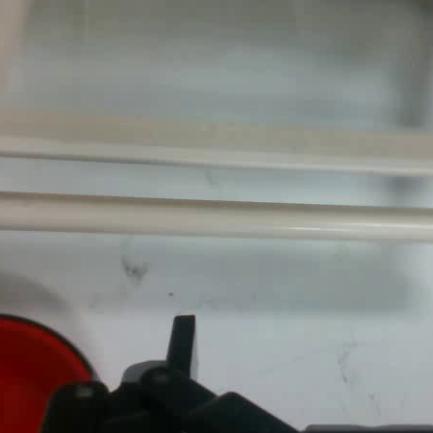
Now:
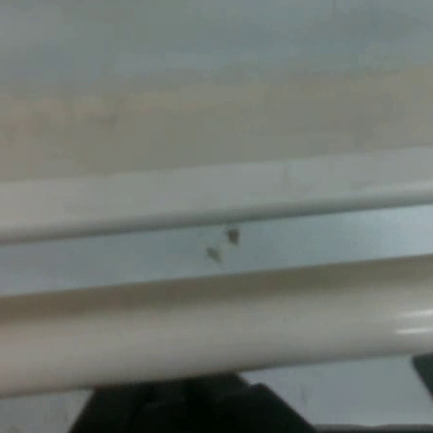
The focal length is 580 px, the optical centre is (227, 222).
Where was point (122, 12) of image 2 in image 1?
[178, 65]
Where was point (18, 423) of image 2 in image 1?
[94, 290]
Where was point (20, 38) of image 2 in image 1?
[117, 71]
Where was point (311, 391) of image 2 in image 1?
[263, 292]
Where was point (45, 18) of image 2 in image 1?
[132, 62]
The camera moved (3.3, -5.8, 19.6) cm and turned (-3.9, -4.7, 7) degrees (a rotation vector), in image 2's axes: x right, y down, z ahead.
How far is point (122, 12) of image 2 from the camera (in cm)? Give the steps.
In image 1: (178, 65)
Lens distortion: small
With the camera's turn undone = (178, 65) rotated by (3.9, 4.7, -7) degrees = (204, 27)
Parallax in x = 204 - 122 = 82 px
Pixels from centre = 204 - 227 = -23 px
Depth = (focal length * move right - pixels from centre * move ahead) / parallax = (580 * 3.3 - (-23) * 19.6) / 82 = (1914 - (-450.8)) / 82 = 2364.8 / 82 = 28.8 cm
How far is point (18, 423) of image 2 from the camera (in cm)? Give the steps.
In image 1: (94, 290)
Lens distortion: small
With the camera's turn undone = (94, 290) rotated by (3.9, 4.7, -7) degrees = (150, 262)
Parallax in y = 262 - 423 = -161 px
Pixels from centre = 262 - 222 = 40 px
Depth = (focal length * move down - pixels from centre * move ahead) / parallax = (580 * (-5.8) - 40 * 19.6) / (-161) = (-3364 - 784) / (-161) = -4148 / (-161) = 25.8 cm
